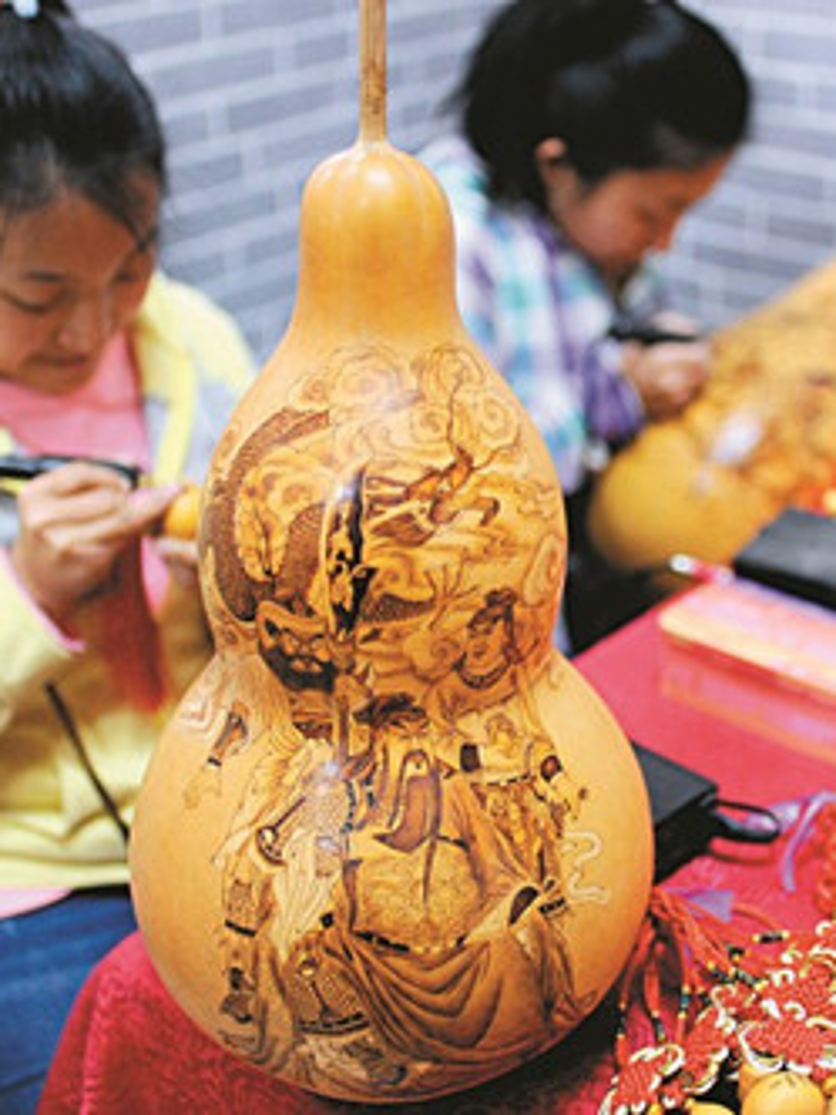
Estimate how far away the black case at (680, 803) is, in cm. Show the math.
Endpoints: (634, 742), (657, 880)
Real size: about 8.4 cm
Size in the image = sqrt((657 - 634)^2 + (880 - 742)^2) = 140 px
Focal length: about 1430 px
Distance from the camera = focal length * real size / size in the image = 1430 * 8.4 / 140 = 85.8 cm
